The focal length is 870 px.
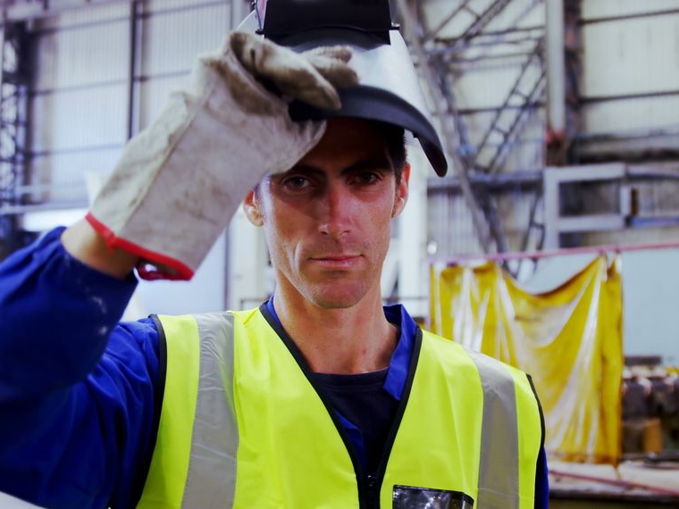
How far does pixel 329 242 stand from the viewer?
5.04ft

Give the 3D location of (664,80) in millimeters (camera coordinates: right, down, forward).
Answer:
(5523, -2956, 14946)

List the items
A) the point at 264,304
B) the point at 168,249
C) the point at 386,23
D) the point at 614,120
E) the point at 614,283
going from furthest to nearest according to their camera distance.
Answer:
the point at 614,120
the point at 614,283
the point at 264,304
the point at 386,23
the point at 168,249

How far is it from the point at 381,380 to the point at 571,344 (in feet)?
16.0

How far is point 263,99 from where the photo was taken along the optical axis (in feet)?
3.57

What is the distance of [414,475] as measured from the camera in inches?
65.9

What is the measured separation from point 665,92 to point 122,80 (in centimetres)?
1092

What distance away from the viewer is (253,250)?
13.4 m

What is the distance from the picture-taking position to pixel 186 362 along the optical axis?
1615 millimetres

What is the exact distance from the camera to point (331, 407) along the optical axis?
1.67 m

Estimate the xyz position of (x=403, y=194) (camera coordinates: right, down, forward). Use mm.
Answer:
(139, -131, 1908)

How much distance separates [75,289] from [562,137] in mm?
13578

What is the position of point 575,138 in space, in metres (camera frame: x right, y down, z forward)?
(4.15, -2.03, 15.43)

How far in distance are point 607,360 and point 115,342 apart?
5.19 meters

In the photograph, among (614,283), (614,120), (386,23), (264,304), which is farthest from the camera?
(614,120)

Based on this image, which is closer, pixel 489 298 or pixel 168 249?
pixel 168 249

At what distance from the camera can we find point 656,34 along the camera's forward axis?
14945 millimetres

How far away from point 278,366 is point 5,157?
63.4ft

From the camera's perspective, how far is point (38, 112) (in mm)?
19737

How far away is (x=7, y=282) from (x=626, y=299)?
11470mm

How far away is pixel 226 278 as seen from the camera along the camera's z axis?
51.4 ft

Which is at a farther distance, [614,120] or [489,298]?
[614,120]

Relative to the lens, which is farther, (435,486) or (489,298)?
(489,298)
